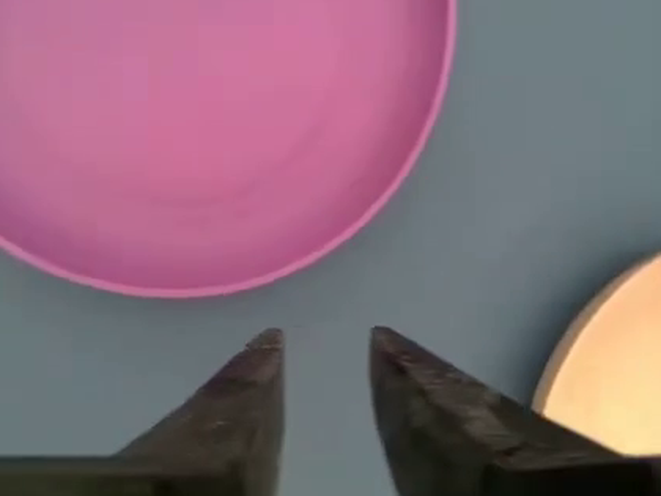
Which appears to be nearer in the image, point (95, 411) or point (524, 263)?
point (95, 411)

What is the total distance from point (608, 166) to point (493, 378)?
112mm

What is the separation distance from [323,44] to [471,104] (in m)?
0.07

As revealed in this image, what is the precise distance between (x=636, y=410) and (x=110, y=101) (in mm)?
284

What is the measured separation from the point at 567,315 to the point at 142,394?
0.20 m

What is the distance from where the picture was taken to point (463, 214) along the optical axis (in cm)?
22.8

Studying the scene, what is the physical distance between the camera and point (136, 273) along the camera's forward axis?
162 mm

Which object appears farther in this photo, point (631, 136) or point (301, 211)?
point (631, 136)

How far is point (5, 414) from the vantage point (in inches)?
6.83

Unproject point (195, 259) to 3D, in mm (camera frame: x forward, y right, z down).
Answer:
(172, -47, 4)

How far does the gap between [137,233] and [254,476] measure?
0.391ft

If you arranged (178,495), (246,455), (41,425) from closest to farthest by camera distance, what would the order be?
(178,495)
(246,455)
(41,425)

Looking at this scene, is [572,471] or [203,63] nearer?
[572,471]

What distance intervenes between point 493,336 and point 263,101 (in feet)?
0.48

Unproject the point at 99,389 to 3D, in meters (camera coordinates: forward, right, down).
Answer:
(0.184, -0.088, 0.054)

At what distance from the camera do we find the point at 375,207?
0.592ft

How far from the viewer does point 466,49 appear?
220 millimetres

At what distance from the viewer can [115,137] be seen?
17.0cm

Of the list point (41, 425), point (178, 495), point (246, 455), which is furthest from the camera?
point (41, 425)

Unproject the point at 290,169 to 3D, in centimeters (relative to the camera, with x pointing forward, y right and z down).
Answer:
(19.2, -1.6, -2.9)

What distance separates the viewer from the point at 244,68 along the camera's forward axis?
185mm

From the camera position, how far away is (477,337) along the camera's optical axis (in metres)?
0.24

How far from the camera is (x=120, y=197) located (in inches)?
6.64
